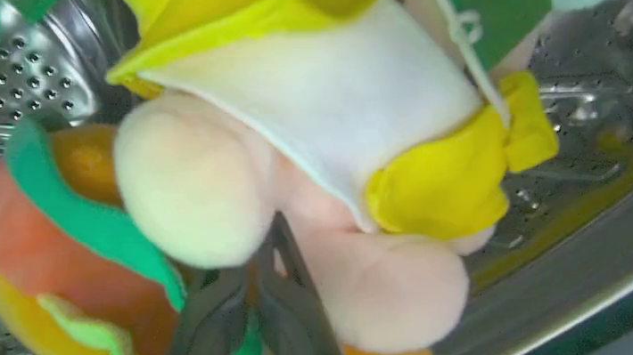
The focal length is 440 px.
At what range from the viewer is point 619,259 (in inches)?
5.75

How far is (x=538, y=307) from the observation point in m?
0.153

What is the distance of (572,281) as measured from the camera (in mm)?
152

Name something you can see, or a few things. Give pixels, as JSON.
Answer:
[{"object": "plush toy", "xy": [308, 91]}]

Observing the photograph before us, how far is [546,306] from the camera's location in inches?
5.99
